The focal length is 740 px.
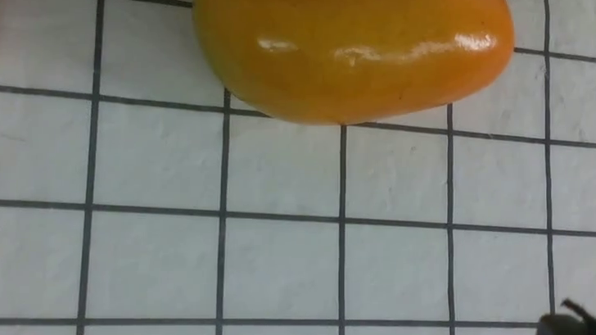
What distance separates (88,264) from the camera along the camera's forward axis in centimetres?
26.7

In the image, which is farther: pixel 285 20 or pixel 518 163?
pixel 518 163

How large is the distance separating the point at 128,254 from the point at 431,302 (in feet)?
0.412

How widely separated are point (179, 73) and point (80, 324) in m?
0.102

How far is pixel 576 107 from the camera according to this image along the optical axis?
349 mm

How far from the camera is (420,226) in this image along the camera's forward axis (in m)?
0.312

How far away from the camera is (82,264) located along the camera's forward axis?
0.266m

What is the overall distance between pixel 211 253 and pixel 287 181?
0.139 feet

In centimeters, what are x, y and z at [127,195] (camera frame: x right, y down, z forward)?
(-6.4, 1.0, 27.5)

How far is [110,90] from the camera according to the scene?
0.280 m

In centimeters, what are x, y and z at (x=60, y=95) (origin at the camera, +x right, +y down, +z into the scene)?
(-8.8, -2.7, 27.4)

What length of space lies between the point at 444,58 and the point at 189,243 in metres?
0.116

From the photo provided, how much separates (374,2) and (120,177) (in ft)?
0.369

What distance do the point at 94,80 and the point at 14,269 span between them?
0.245ft

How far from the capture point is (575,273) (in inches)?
13.10

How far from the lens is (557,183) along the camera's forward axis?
0.338 m

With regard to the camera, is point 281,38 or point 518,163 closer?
point 281,38

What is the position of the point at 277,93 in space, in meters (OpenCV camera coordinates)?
(-0.007, -0.026, 0.259)

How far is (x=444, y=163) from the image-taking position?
1.052 feet

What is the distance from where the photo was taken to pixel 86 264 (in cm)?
26.7
